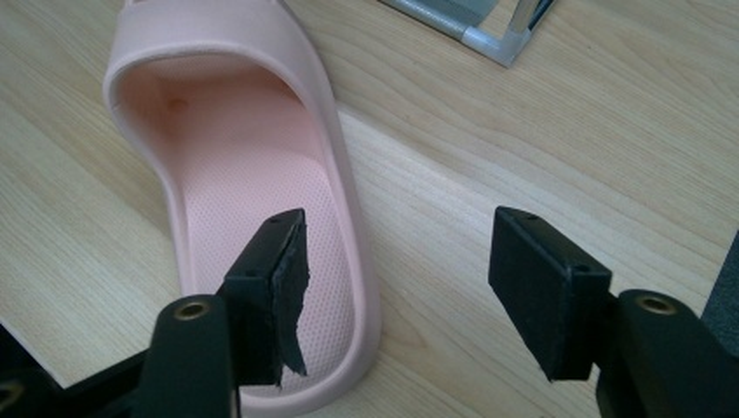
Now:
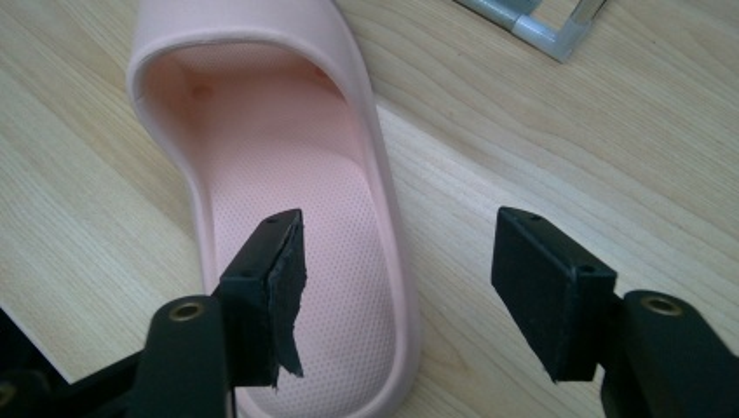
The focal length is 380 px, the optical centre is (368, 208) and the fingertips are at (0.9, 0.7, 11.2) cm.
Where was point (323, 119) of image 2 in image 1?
[287, 124]
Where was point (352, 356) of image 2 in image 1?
[312, 337]
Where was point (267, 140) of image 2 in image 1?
[237, 145]
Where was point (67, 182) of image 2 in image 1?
[52, 191]
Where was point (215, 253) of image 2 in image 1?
[189, 250]
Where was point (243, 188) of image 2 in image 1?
[215, 189]
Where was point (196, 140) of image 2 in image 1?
[171, 146]
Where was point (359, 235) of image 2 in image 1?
[320, 227]
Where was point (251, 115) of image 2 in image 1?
[222, 123]
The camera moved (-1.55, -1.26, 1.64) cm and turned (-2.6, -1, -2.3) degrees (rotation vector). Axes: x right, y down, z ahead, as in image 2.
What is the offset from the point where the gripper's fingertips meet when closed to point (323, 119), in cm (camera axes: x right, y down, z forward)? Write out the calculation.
Same point in image 1: (287, 124)
Lens distortion: small
With the camera's turn undone = (287, 124) rotated by (2.6, 1, 2.3) degrees = (297, 103)
Disparity in x = 297 - 323 = -26 px
Pixels from centre = 297 - 368 = -71 px
Depth = (focal length * move right - pixels from centre * move ahead) / disparity = (380 * (-1.55) - (-71) * 1.64) / (-26) = (-589 - (-116.44)) / (-26) = -472.56 / (-26) = 18.2 cm
Right of the camera = (x - centre x) * depth / focal length = (323 - 368) * 18.2 / 380 = -2.2 cm
Down from the camera = (y - centre y) * depth / focal length = (119 - 208) * 18.2 / 380 = -4.3 cm
Offset = (right, down, depth) - fingertips = (-2.2, -4.3, 18.2) - (0.9, 0.7, 11.2) = (-3.1, -5.0, 7.0) cm
Would closing now pinch that exact spot? no
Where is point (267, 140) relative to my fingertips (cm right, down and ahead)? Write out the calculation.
Same point in image 1: (237, 145)
Lens distortion: small
With the camera's turn undone = (237, 145) rotated by (2.6, 1, 2.3) degrees = (246, 122)
Disparity in x = 246 - 267 = -21 px
Pixels from centre = 246 - 368 = -122 px
Depth = (focal length * move right - pixels from centre * move ahead) / disparity = (380 * (-1.55) - (-122) * 1.64) / (-21) = (-589 - (-200.08)) / (-21) = -388.92 / (-21) = 18.5 cm
Right of the camera = (x - centre x) * depth / focal length = (267 - 368) * 18.5 / 380 = -4.9 cm
Down from the camera = (y - centre y) * depth / focal length = (140 - 208) * 18.5 / 380 = -3.3 cm
Offset = (right, down, depth) - fingertips = (-4.9, -3.3, 18.5) - (0.9, 0.7, 11.2) = (-5.8, -4.0, 7.3) cm
Would closing now pinch that exact spot? no
